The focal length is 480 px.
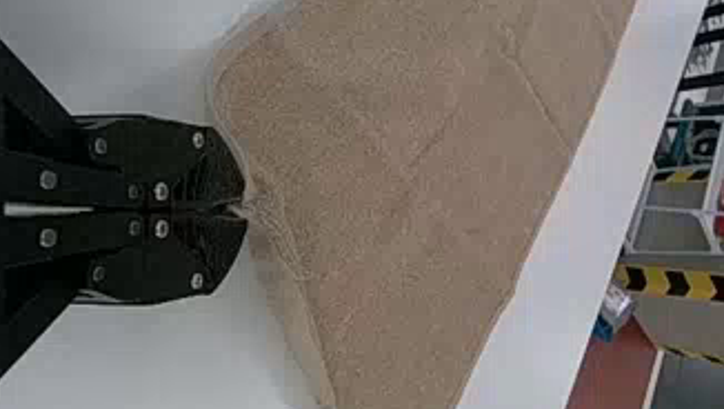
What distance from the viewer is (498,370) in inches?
17.79

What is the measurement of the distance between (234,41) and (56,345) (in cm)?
18.9

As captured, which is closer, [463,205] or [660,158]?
[463,205]

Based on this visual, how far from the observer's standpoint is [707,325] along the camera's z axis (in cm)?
220.4

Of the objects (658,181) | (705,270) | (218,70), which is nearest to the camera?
(218,70)

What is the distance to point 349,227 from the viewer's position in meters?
0.349

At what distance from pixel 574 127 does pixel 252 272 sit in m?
0.415

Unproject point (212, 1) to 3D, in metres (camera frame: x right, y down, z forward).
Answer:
(-0.087, -0.119, 0.291)

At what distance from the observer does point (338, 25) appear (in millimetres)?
345

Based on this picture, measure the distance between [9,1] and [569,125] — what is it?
501 millimetres

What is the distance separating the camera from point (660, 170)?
2.496 m

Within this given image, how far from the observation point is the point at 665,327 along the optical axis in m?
2.448

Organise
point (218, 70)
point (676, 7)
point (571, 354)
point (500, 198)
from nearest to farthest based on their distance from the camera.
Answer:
point (218, 70)
point (500, 198)
point (571, 354)
point (676, 7)

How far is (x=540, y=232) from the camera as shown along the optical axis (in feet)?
1.631

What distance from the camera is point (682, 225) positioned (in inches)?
87.94

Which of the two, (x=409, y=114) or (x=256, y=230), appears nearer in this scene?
(x=256, y=230)

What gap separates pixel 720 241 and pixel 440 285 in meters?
2.203

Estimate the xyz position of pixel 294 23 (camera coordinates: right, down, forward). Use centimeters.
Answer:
(-4.4, -12.0, 32.4)

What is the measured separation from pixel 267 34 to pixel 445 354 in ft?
0.936

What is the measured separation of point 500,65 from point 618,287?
2.064m

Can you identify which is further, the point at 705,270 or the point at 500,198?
the point at 705,270

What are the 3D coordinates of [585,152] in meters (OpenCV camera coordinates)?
(0.272, -0.064, 0.564)

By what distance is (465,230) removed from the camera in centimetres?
42.3
